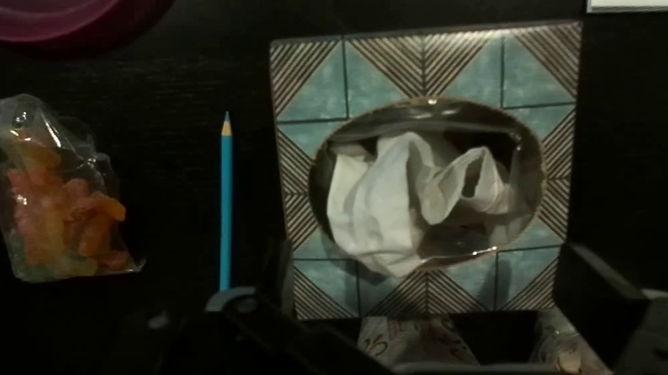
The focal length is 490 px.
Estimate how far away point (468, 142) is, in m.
0.188
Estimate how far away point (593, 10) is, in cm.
28.1
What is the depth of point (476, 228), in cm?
19.7
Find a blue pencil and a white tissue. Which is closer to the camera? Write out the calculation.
Blue pencil: at (227, 154), depth ≈ 31.6 cm
White tissue: at (404, 191), depth ≈ 15.4 cm
Compare the depths: 15.4 < 31.6
Closer to the camera: white tissue
